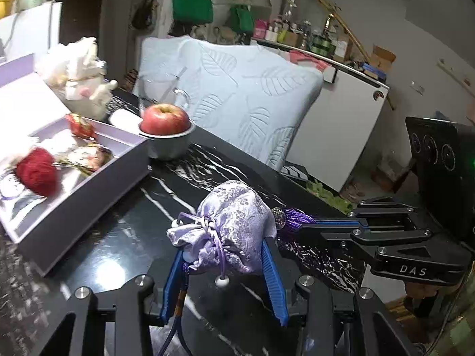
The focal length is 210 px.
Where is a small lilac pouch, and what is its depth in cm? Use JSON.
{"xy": [231, 224], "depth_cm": 10.6}
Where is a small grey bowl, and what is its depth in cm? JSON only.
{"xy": [162, 146], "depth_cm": 30.1}
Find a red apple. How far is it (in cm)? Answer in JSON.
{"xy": [164, 119], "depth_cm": 28.6}
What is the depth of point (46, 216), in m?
0.145
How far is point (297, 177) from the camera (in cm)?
147.7
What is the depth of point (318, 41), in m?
1.149
